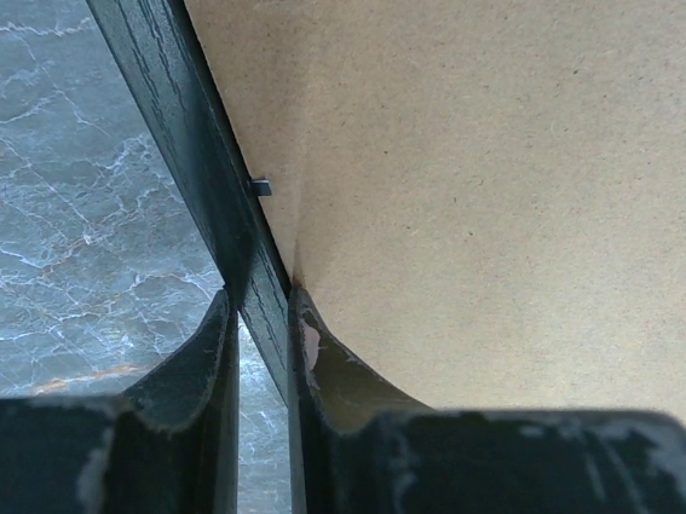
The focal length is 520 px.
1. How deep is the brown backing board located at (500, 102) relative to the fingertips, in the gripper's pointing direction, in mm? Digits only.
17
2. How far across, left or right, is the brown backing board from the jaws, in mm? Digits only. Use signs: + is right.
53
